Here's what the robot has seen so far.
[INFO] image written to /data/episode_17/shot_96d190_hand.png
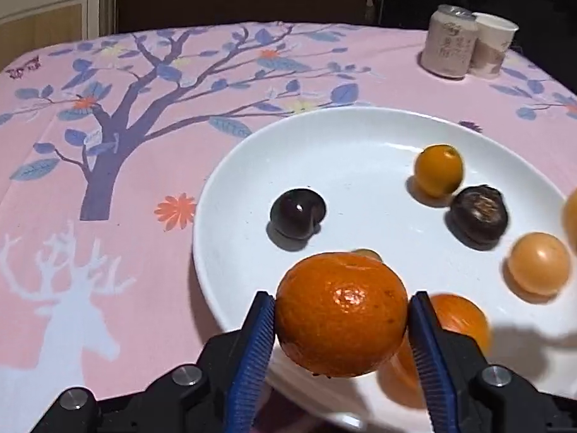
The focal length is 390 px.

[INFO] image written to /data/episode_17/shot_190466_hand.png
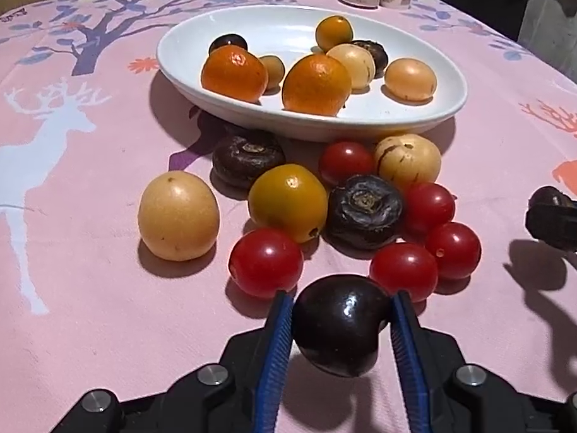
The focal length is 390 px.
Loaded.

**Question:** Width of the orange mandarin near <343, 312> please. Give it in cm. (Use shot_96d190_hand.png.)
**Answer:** ~4.0 cm

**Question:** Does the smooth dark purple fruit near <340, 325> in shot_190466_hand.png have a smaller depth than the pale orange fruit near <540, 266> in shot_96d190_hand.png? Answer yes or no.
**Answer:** Yes

